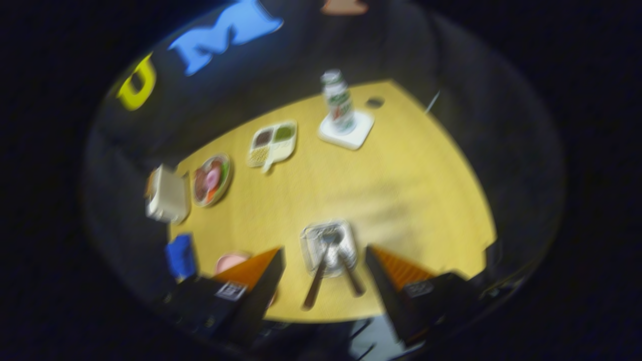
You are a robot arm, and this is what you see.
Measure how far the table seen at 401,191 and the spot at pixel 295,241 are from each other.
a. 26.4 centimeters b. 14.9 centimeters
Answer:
a
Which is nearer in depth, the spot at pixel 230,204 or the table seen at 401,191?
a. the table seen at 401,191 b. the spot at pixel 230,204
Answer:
a
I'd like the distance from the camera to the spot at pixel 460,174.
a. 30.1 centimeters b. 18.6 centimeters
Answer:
a
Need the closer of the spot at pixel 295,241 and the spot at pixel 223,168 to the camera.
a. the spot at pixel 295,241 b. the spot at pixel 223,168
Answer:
a
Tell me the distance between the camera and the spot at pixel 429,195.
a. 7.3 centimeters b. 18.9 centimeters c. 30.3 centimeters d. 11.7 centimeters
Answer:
c
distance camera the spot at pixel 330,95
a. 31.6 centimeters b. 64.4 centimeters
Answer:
a
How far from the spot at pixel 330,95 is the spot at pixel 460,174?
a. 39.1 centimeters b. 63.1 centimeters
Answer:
a
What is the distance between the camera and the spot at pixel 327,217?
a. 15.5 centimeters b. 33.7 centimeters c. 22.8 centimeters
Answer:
b
